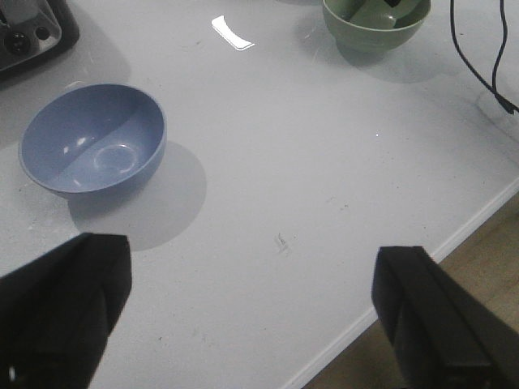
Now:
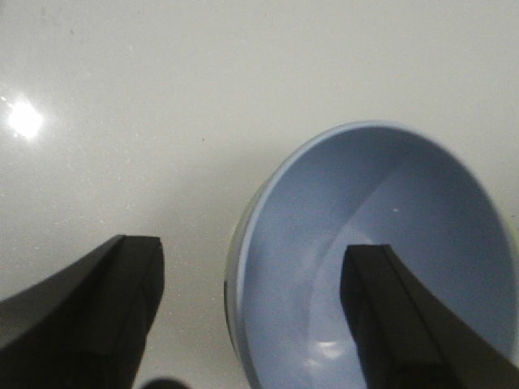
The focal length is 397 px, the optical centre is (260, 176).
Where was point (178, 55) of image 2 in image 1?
[207, 91]
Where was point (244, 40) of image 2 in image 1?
[239, 84]
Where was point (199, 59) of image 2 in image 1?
[217, 92]
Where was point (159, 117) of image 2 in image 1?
[196, 115]
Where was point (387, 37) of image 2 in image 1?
[312, 80]
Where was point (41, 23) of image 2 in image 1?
[145, 82]
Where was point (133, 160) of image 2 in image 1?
[183, 131]
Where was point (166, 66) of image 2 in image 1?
[201, 95]
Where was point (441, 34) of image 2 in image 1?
[341, 78]
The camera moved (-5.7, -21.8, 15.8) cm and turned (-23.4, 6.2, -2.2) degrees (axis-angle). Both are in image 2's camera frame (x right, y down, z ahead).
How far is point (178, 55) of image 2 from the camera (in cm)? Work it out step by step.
Match in image 1: (207, 91)
Lens distortion: small
Corrected for the turn = (207, 91) rotated by (23.4, -6.2, 2.2) degrees = (154, -116)
Shift in y = -116 - 55 = -171 px
Pixels from centre = -116 - 176 = -292 px
Depth = (focal length * move down - pixels from centre * move ahead) / shift = (397 * (-21.8) - (-292) * 15.8) / (-171) = (-8654.6 - (-4613.6)) / (-171) = -4041 / (-171) = 23.6 cm
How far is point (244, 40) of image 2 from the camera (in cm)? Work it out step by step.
Match in image 1: (239, 84)
Lens distortion: small
Corrected for the turn = (239, 84) rotated by (23.4, -6.2, 2.2) degrees = (194, -122)
Shift in y = -122 - 40 = -162 px
Pixels from centre = -122 - 176 = -298 px
Depth = (focal length * move down - pixels from centre * move ahead) / shift = (397 * (-21.8) - (-298) * 15.8) / (-162) = (-8654.6 - (-4708.4)) / (-162) = -3946.2 / (-162) = 24.4 cm
